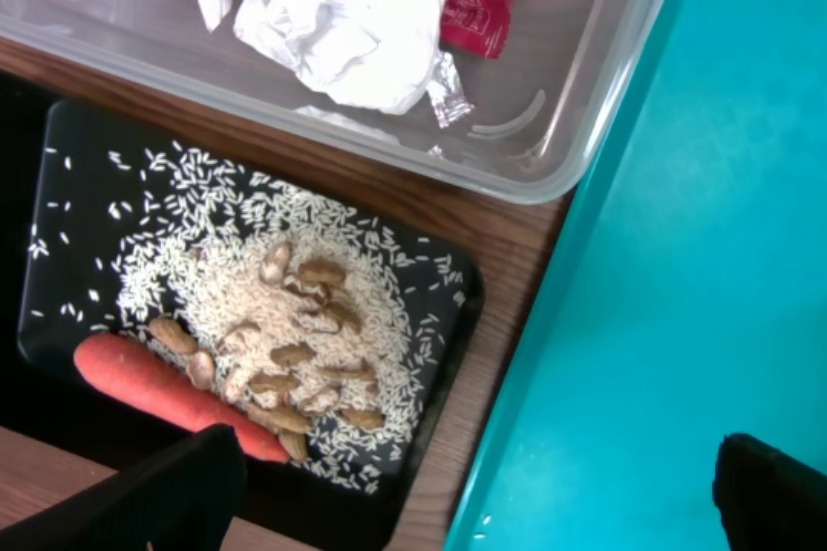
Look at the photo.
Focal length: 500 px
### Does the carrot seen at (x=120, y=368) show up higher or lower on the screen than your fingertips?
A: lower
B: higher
B

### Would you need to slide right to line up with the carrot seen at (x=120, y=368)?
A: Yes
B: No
B

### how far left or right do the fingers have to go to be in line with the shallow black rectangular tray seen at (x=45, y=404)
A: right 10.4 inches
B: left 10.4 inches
B

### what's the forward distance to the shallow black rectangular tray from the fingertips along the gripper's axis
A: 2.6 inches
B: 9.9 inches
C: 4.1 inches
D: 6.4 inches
D

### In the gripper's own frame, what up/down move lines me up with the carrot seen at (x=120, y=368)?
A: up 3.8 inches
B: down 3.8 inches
B

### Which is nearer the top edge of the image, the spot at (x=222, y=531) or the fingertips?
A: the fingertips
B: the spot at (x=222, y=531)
A

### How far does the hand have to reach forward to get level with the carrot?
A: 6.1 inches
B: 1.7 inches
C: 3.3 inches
A

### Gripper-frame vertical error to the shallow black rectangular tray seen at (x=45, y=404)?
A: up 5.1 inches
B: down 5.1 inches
B

